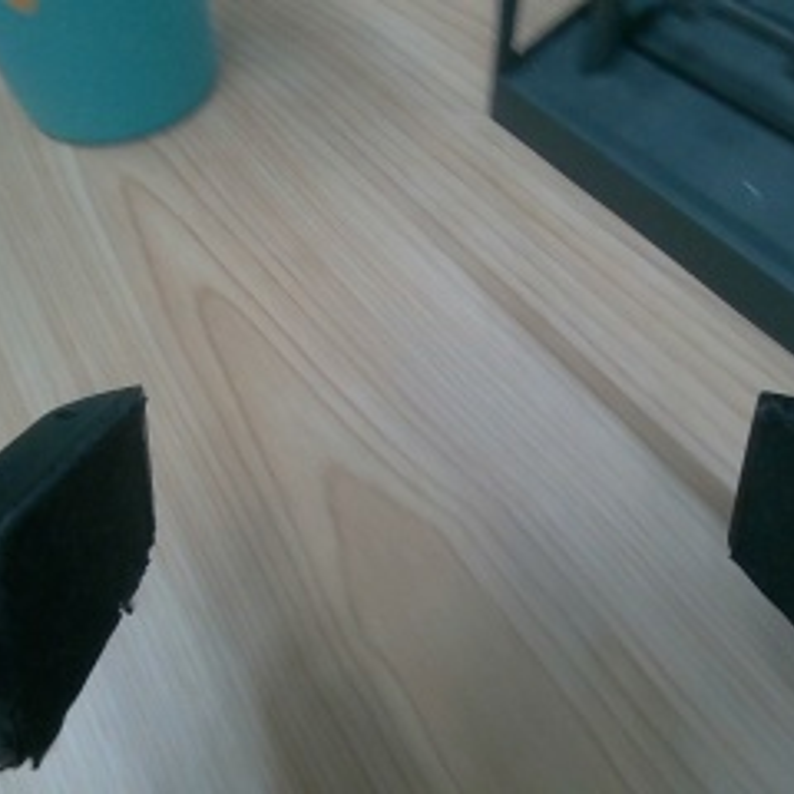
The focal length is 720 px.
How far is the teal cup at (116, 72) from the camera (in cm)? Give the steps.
Physical size ≈ 5.6 cm
Edges: (1, 72), (213, 72)
Apparent size = 213 − 1 = 212 px
Depth = focal length × physical size / apparent size = 720 × 5.6 / 212 = 19.0 cm
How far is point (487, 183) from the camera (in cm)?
18.8
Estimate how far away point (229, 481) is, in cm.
14.2
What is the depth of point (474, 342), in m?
0.158
